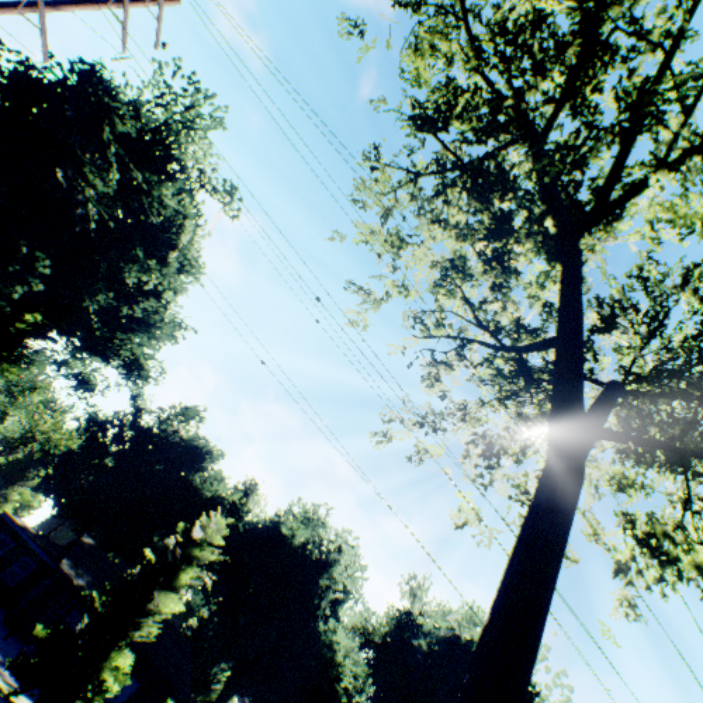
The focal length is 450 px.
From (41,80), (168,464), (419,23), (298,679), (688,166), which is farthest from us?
(168,464)

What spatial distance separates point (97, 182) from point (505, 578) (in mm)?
35592

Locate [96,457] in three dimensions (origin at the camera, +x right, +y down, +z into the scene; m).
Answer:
(-30.04, 12.81, 54.23)

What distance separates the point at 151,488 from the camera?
5163cm

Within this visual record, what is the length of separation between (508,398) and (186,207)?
129ft

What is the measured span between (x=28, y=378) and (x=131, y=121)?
62020 millimetres

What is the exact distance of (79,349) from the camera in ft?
162

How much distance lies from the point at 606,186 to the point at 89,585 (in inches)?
1278

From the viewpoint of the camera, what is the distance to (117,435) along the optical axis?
175ft

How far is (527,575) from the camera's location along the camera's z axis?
181 inches

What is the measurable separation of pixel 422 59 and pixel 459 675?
6979 centimetres

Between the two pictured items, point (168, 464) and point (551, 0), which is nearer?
point (551, 0)

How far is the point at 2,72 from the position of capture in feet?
105

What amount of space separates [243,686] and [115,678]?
34.6m

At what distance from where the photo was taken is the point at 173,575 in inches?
736

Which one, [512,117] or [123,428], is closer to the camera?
[512,117]

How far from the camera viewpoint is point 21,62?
3232cm

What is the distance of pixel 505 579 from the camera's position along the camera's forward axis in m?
4.70

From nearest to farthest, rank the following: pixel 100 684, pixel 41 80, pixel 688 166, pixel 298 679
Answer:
pixel 688 166
pixel 100 684
pixel 41 80
pixel 298 679

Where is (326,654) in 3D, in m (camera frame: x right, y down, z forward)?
(-1.83, 23.60, 33.78)

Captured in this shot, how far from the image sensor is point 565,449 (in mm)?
5835

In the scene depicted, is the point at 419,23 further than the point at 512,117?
Yes

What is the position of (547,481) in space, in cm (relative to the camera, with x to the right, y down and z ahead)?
(253, 169, 557)
